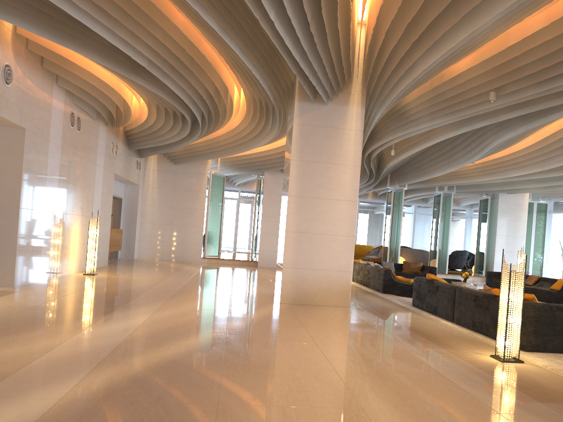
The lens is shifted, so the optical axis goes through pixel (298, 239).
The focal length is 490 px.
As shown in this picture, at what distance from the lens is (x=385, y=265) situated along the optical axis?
51.1ft

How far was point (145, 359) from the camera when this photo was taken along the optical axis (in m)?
4.22

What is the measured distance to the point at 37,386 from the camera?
10.9 feet

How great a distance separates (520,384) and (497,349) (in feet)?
5.24

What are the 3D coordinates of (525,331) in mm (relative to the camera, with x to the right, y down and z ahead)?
(2665, 1084, 5711)

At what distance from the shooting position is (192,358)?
435 centimetres

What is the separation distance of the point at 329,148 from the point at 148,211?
11.0m

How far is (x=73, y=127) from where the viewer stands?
10.1m

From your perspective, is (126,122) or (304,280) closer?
(304,280)

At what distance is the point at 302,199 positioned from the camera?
849 centimetres

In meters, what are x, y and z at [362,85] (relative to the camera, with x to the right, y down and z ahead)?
(1.12, -2.71, 8.60)

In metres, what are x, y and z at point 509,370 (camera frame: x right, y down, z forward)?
(2.08, 1.29, 4.80)

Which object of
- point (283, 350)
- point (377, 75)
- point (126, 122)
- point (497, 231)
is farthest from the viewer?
point (497, 231)

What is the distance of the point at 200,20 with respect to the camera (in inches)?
232

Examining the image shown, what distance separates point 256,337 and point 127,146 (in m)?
11.3

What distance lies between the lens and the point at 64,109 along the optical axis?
955 cm

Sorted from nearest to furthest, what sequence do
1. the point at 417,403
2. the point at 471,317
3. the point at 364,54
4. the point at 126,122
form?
the point at 417,403
the point at 471,317
the point at 364,54
the point at 126,122

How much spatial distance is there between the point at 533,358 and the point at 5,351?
206 inches

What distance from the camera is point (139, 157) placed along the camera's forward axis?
55.3 feet

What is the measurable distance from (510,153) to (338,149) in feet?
23.2

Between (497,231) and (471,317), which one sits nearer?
(471,317)

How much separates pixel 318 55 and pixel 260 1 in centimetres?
197

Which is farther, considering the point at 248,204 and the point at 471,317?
the point at 248,204
